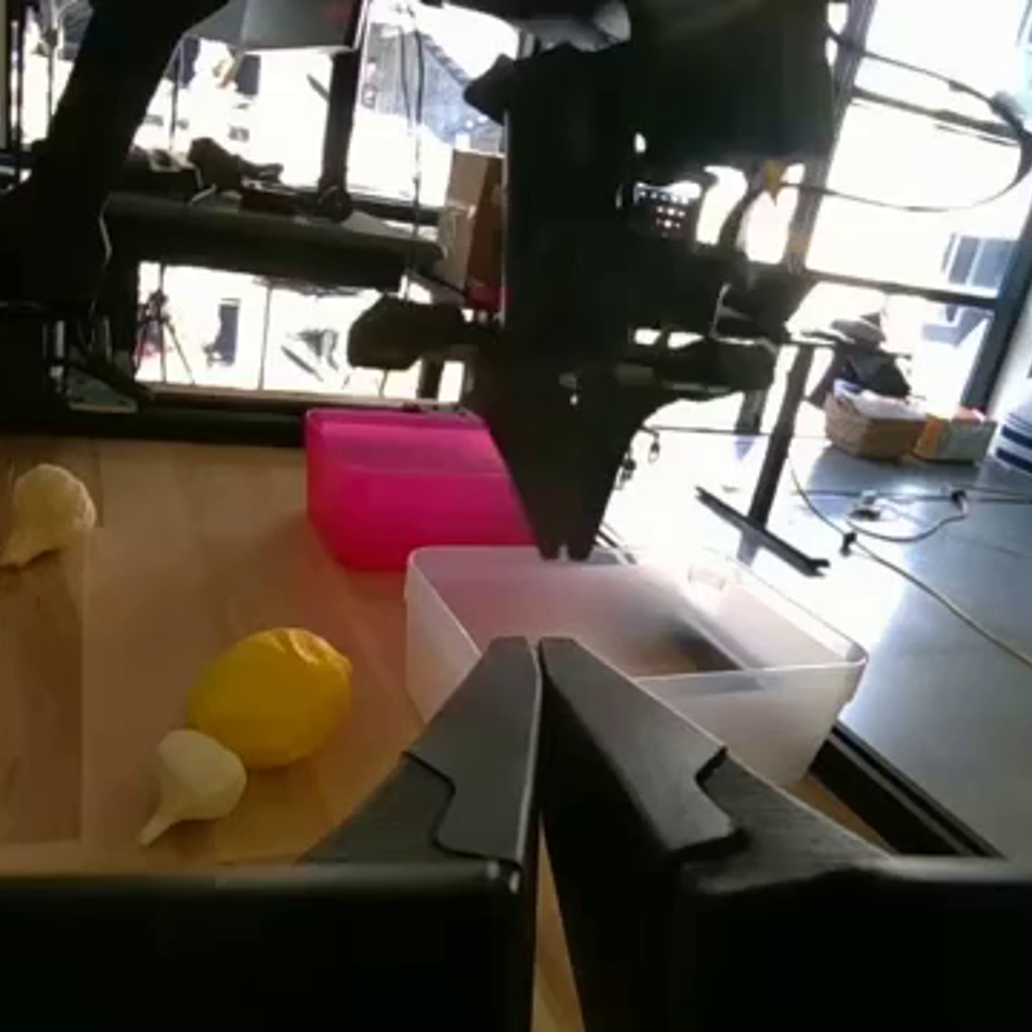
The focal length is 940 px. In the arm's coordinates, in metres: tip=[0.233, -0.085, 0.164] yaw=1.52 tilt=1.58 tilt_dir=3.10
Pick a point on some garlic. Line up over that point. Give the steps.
Garlic: at (199, 769)
Spot straight below the gripper: below the image
Error right in the image ≈ -0.076 m
Error up in the image ≈ 0.183 m
Image right, in the arm's axes = (cos(yaw), sin(yaw)) = (cos(1.52), sin(1.52)) = (0.051, 0.999)
Image up, in the arm's axes = (-sin(yaw), cos(yaw)) = (-0.999, 0.051)
Move = error right × image right + error up × image up = -0.076 × (0.051, 0.999) + 0.183 × (-0.999, 0.051) = (-0.187, -0.067) m
Target = tip + move = (0.233, -0.085) + (-0.187, -0.067) = (0.046, -0.152) m
Length of the move = √((-0.187)² + (-0.067)²) = 0.199 m
Lined up to begin with (within 0.02 m)? 0.199 ≥ 0.02, so no
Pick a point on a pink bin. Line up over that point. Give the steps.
Pink bin: at (408, 488)
Spot straight below the gripper: below the image
Error right in the image ≈ -0.022 m
Error up in the image ≈ 0.425 m
Image right, in the arm's axes = (cos(yaw), sin(yaw)) = (cos(1.52), sin(1.52)) = (0.051, 0.999)
Image up, in the arm's axes = (-sin(yaw), cos(yaw)) = (-0.999, 0.051)
Move = error right × image right + error up × image up = -0.022 × (0.051, 0.999) + 0.425 × (-0.999, 0.051) = (-0.426, 0.000) m
Target = tip + move = (0.233, -0.085) + (-0.426, 0.000) = (-0.193, -0.085) m
Length of the move = √((-0.426)² + 0.000²) = 0.426 m
Lined up to begin with (within 0.02 m)? 0.426 ≥ 0.02, so no
